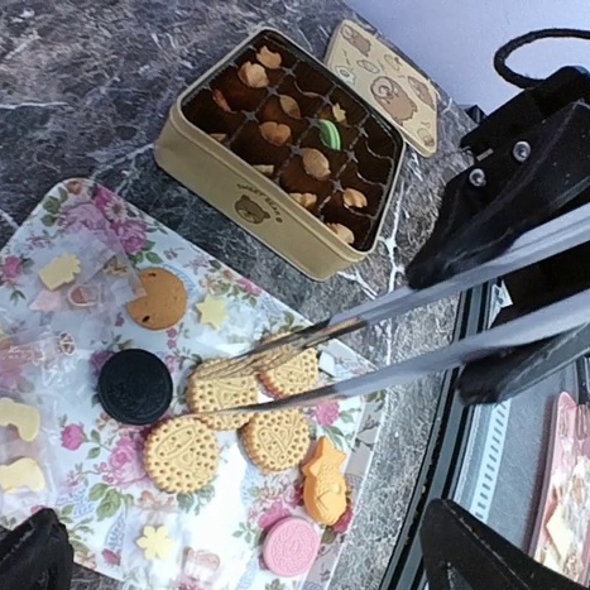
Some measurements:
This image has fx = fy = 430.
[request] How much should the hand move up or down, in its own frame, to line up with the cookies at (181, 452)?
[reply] down by 3.7 inches
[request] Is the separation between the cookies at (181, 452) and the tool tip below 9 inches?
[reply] yes
